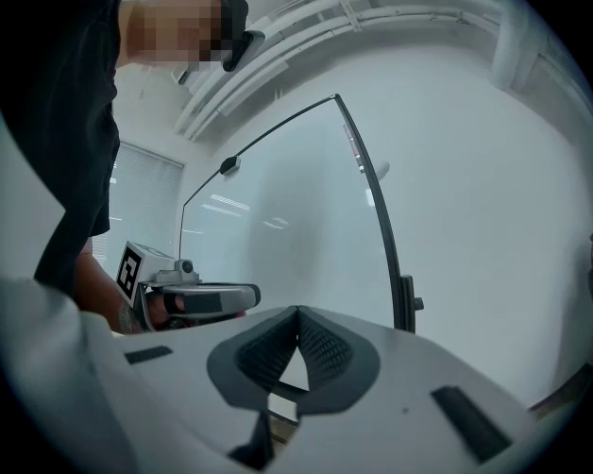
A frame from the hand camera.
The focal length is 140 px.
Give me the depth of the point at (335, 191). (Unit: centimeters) It's roughly 32.7 cm from the lens.
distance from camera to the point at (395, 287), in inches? Roughly 9.2 in.
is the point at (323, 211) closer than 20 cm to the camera no
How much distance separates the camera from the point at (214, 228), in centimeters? 60.2 cm, roughly.
